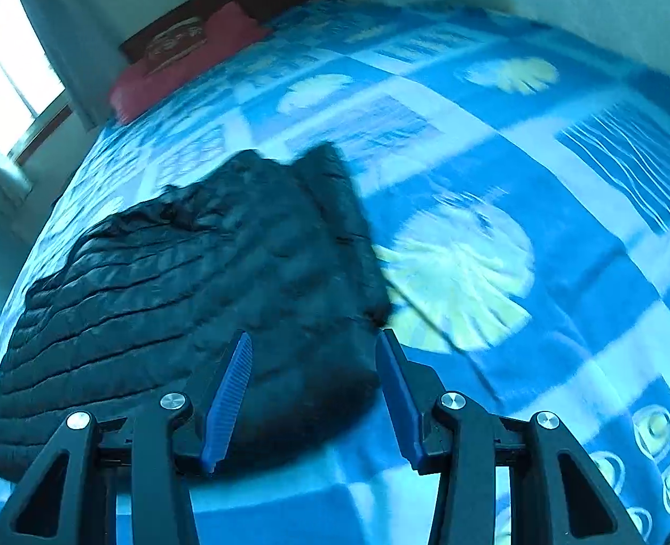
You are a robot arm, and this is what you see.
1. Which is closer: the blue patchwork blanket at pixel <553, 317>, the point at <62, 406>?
blue patchwork blanket at pixel <553, 317>
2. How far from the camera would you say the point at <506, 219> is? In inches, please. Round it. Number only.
9
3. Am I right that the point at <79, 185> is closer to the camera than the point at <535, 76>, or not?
no
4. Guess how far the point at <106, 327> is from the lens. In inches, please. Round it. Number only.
9
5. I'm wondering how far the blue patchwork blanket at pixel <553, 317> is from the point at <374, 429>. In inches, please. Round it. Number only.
5
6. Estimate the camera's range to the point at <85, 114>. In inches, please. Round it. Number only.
52
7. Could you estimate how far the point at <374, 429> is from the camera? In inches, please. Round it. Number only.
7
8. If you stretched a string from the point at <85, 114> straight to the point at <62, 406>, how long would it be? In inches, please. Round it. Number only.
77
